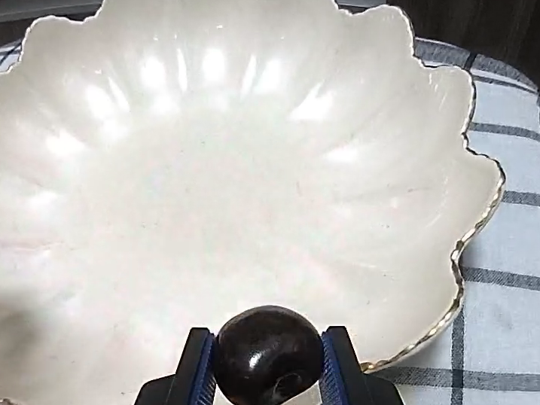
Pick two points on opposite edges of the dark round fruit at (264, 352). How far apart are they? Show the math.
Actual size ≈ 2.5 cm
Endpoints: (242, 313), (290, 397)
Size in pixels = √((290 - 242)² + (397 - 313)²) = 97 px
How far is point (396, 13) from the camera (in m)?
0.23
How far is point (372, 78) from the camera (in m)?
0.25
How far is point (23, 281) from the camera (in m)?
0.21
